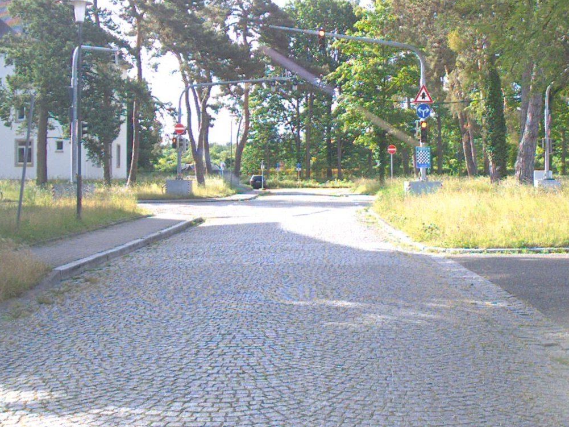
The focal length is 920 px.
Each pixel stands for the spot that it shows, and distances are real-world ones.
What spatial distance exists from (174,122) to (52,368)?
51.6 meters

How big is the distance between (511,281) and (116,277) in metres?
5.84

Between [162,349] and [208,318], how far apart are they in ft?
5.17

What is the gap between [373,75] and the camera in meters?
67.9

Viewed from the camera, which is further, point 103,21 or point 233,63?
point 233,63

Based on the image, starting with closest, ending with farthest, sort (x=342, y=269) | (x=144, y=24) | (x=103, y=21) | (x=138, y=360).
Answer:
(x=138, y=360), (x=342, y=269), (x=103, y=21), (x=144, y=24)

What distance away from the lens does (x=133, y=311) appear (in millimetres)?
10486

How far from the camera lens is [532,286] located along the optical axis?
40.6 ft

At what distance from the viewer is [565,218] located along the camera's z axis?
19.9 metres

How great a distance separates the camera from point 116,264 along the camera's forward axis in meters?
16.2

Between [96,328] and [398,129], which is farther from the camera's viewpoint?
[398,129]

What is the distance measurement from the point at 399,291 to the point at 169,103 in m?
48.2

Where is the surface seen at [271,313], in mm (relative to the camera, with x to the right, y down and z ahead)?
(-137, 1023, 9980)

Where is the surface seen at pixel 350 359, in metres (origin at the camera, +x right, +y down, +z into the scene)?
(0.55, 1.15, 7.65)

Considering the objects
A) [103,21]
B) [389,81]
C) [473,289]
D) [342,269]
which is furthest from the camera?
[389,81]

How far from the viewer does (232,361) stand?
24.8 feet

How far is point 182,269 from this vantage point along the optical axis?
1493 centimetres

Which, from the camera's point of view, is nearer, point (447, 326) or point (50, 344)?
point (50, 344)

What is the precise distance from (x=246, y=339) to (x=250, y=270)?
19.0ft

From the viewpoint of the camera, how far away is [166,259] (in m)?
16.7

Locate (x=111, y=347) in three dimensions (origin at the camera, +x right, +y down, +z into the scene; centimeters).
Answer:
(-152, 112, 829)

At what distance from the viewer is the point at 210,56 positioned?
5794 centimetres

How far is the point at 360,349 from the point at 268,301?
3.01m
